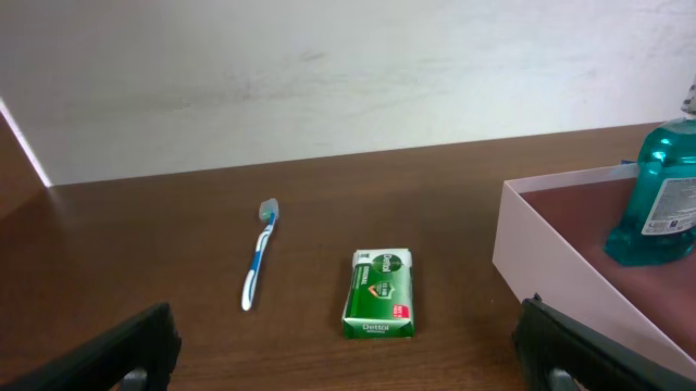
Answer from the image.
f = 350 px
[request] What is the depth value of the container seen at (544,235)? Use inches. Just the number.
[reply] 10.1
[request] depth of the toothbrush seen at (259,255)
Use inches. Just the number.
[reply] 15.3
[request] Tell which is farther away: the bottle seen at (658,196) or the spot at (95,177).
[reply] spot at (95,177)
[request] How far is the spot at (481,64) from where the picture was taken? Use inches. Just the number.
[reply] 21.9
[request] Camera-to-spot at (357,268) range? Use inches. Just the number.
[reply] 12.8
[request] What distance separates the spot at (536,364) from the camera? Use inches. Just the number.
[reply] 3.4
